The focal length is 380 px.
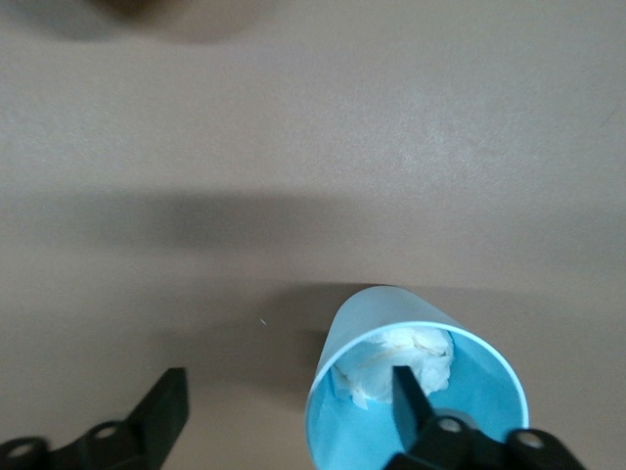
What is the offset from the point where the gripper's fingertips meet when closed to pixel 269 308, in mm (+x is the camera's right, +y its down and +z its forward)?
(-14, -20, 43)

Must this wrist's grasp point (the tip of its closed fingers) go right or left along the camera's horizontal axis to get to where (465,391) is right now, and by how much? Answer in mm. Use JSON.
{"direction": "right", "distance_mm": 76}

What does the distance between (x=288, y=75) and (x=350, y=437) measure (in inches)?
6.67

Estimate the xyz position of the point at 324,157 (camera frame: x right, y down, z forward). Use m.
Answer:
(0.005, -0.041, 0.194)

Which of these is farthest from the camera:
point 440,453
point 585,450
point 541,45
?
point 585,450

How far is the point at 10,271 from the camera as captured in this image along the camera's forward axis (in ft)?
0.685

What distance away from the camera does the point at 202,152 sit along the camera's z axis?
19.5 centimetres

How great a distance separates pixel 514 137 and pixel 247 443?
22.2cm

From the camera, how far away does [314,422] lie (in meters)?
0.142

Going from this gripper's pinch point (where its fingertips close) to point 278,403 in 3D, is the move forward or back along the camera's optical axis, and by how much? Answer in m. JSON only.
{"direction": "forward", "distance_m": 0.051}

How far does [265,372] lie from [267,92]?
15.0 cm

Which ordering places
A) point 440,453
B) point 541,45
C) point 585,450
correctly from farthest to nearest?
1. point 585,450
2. point 541,45
3. point 440,453

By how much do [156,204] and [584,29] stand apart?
0.230m

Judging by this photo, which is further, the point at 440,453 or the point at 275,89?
the point at 275,89

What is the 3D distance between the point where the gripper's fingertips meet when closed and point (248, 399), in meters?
0.067

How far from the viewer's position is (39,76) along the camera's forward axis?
19.2cm

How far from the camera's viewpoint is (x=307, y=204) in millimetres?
198

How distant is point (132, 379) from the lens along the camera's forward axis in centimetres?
21.6

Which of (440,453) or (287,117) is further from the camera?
(287,117)

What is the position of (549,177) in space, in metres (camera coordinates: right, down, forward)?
(0.119, -0.030, 0.192)

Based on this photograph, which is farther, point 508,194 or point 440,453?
point 508,194

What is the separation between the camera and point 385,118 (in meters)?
0.190

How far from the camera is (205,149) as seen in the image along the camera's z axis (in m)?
0.195

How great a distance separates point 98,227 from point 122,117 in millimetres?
60

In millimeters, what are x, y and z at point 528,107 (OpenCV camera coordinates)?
(106, -64, 187)

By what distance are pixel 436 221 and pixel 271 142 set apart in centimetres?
9.5

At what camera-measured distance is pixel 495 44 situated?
183 mm
